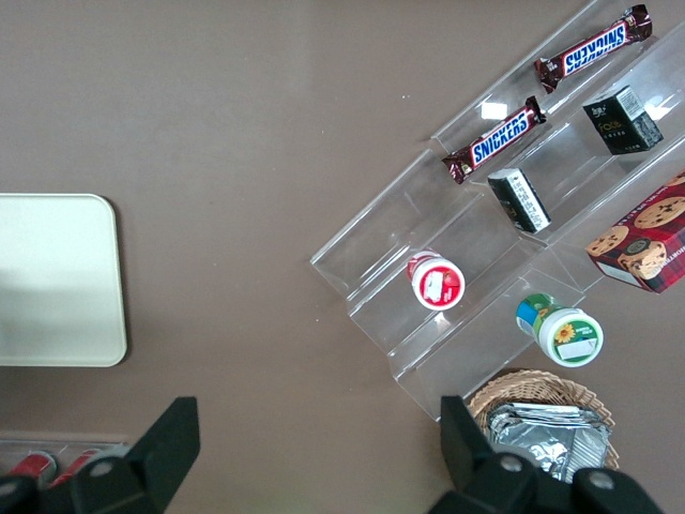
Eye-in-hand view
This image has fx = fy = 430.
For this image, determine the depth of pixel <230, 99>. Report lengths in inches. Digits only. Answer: 22.9
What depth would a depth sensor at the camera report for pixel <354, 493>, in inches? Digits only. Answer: 26.8
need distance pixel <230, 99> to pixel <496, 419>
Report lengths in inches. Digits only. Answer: 22.3
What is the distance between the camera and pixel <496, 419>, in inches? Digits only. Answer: 22.9
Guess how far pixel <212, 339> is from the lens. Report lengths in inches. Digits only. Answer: 25.2
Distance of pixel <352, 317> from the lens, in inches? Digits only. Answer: 22.0
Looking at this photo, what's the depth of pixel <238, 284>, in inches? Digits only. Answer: 24.6
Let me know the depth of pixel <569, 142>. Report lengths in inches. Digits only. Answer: 23.1
